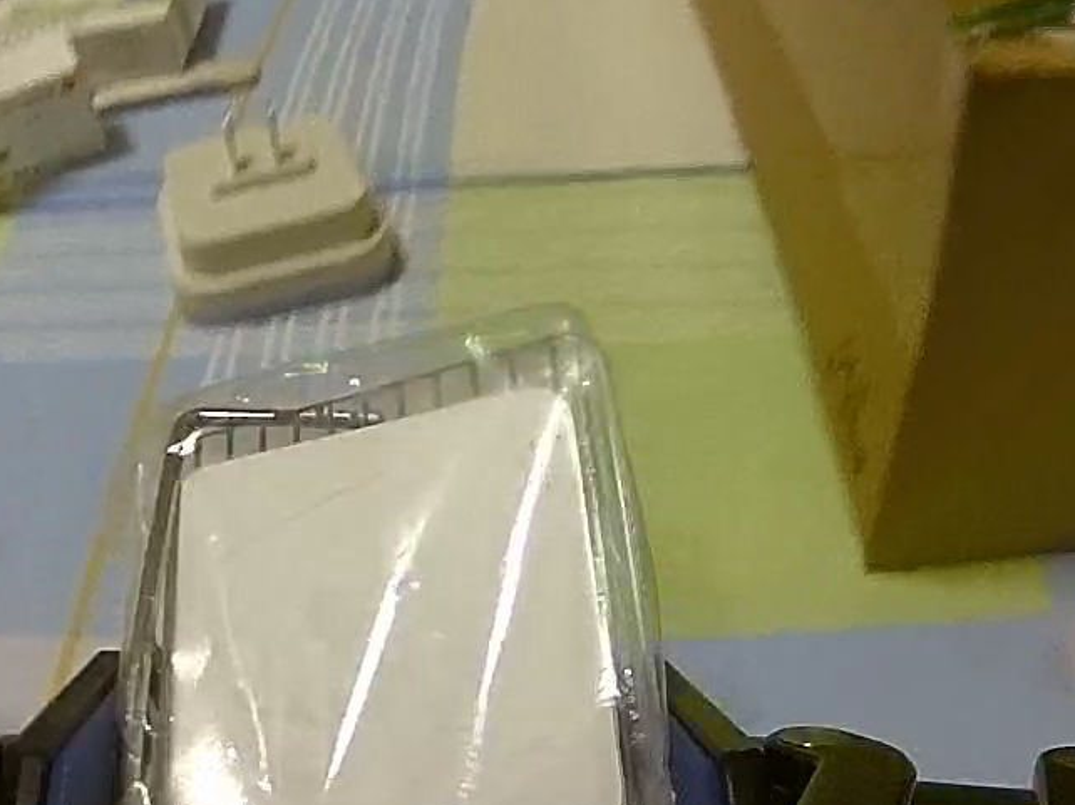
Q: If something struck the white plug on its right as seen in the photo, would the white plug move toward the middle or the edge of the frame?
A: the edge
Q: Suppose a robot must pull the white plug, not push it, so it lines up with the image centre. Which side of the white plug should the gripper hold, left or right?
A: right
